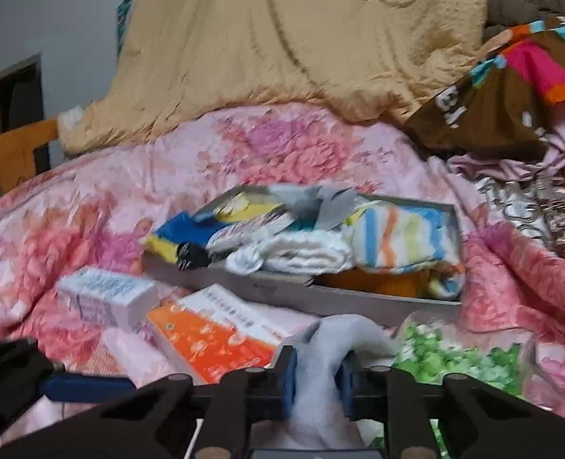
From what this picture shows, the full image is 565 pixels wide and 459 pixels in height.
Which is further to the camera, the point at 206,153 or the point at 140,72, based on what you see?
the point at 140,72

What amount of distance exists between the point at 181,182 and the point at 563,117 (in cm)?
72.2

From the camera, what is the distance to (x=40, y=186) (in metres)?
0.487

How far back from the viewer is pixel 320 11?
930 mm

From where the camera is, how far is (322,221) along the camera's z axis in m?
0.348

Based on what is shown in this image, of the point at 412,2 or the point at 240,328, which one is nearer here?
the point at 240,328

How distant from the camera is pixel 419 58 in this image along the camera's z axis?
0.812m

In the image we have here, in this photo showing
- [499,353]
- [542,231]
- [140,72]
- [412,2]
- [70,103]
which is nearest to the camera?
[499,353]

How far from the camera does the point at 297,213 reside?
14.05 inches

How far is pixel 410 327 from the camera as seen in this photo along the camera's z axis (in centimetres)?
23.3

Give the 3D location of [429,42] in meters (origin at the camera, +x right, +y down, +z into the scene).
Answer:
(0.361, -0.495, 0.758)

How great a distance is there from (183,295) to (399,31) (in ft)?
3.117

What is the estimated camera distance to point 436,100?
65.8 cm

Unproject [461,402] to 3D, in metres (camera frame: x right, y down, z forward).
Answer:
(0.041, 0.040, 0.067)

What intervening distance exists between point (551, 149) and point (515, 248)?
28.5 centimetres

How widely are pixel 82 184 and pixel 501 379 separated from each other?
0.585 m

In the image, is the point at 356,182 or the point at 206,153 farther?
the point at 206,153

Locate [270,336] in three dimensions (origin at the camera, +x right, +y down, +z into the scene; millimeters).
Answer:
(-9, 78, 251)

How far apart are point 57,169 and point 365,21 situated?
92.0cm

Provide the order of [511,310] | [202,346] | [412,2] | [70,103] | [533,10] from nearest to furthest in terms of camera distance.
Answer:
[202,346]
[511,310]
[533,10]
[412,2]
[70,103]

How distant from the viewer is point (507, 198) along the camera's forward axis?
461 mm

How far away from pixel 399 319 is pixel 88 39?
1.653m

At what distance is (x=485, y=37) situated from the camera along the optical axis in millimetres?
659
